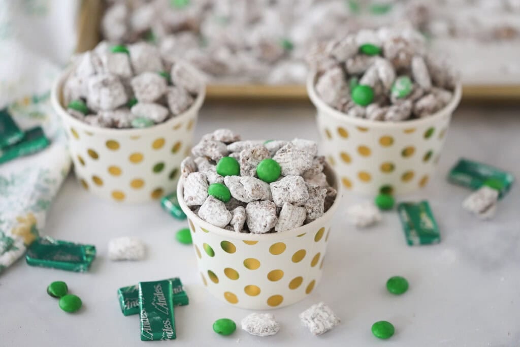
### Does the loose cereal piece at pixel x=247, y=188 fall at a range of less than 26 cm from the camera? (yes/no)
No.

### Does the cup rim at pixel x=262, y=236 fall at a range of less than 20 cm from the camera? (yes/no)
No.

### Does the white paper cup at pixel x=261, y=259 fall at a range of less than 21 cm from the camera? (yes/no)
No.

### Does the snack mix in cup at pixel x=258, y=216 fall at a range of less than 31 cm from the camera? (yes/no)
No.

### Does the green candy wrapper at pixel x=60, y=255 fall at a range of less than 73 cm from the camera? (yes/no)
Yes.

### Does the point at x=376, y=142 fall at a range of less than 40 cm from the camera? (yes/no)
No.

